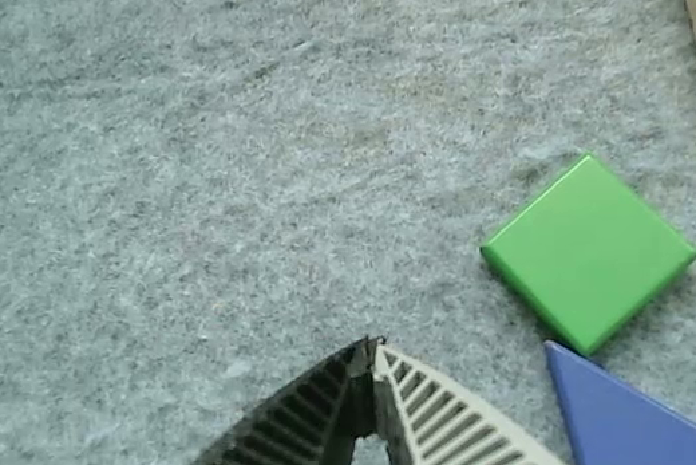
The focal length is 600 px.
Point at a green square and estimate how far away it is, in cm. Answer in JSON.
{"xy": [590, 252], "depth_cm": 13.7}
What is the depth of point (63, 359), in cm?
16.5
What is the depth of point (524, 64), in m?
0.162
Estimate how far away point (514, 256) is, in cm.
14.0
